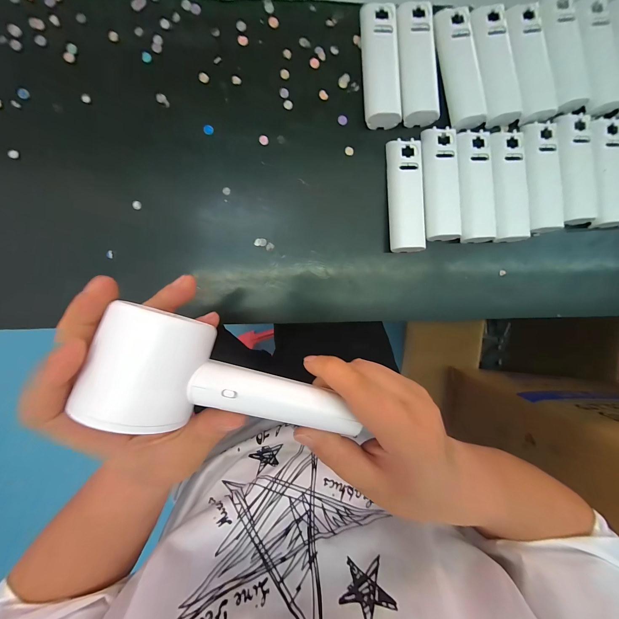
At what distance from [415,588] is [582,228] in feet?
1.180

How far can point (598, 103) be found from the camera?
0.247m

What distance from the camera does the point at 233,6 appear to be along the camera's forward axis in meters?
0.240

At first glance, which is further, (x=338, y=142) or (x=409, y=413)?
(x=338, y=142)

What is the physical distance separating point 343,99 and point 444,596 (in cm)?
40.5

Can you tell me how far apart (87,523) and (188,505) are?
8.8 cm

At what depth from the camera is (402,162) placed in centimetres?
24.4

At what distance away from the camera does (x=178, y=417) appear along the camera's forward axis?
134mm

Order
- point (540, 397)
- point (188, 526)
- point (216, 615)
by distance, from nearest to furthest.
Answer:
point (216, 615) < point (188, 526) < point (540, 397)

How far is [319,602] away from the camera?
0.634ft

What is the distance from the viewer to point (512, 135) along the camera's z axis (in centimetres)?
25.0

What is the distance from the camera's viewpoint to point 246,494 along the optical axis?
0.255 meters

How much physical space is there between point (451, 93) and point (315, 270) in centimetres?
20.7

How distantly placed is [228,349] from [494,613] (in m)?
0.414

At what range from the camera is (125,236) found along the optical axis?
0.250 meters

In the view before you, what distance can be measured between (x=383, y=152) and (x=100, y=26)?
0.279m

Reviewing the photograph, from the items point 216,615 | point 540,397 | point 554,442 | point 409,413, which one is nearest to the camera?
point 409,413

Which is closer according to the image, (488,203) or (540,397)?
(488,203)

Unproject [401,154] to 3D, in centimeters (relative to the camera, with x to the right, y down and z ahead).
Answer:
(8.5, -14.4, 24.3)

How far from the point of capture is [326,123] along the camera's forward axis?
0.252m

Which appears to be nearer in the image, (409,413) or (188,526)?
(409,413)

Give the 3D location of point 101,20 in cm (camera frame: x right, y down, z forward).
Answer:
(-18.6, -25.9, 23.5)

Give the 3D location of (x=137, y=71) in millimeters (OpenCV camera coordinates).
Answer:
(-157, -217, 239)
